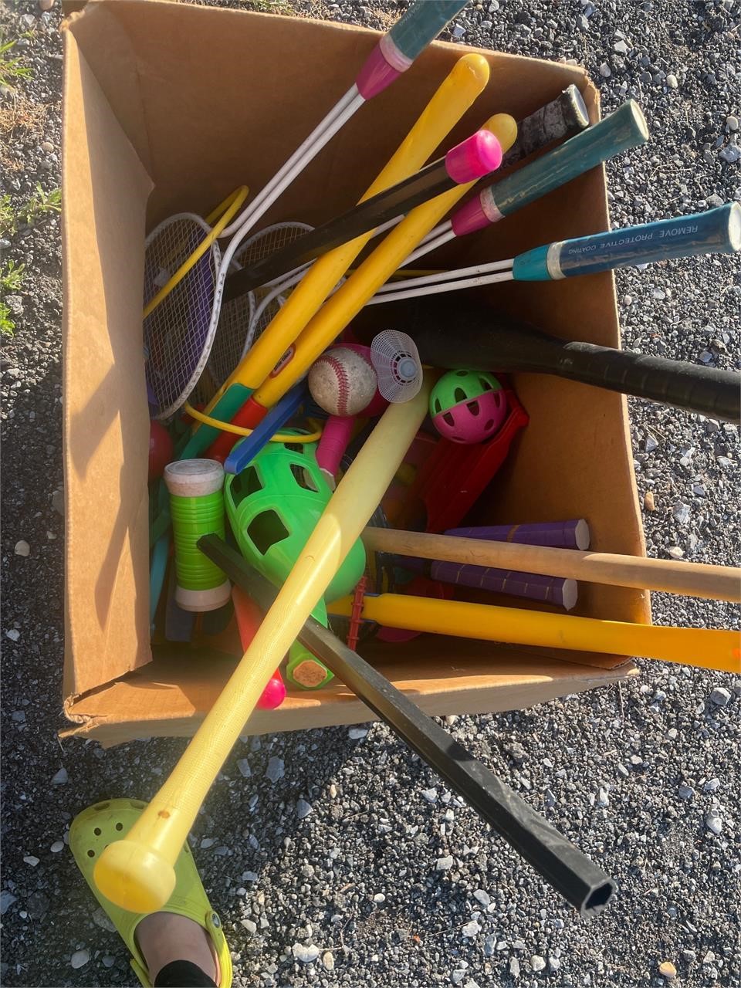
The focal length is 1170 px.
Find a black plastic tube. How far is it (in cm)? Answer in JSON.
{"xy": [441, 752], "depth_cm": 106.2}
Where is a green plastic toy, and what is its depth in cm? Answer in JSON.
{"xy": [285, 531], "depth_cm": 132.5}
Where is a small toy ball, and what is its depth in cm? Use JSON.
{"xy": [468, 406], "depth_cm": 141.8}
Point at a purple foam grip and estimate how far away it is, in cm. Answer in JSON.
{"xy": [509, 582], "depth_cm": 137.0}
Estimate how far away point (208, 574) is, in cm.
133.9
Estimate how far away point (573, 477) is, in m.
1.36
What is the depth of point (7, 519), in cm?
150.4
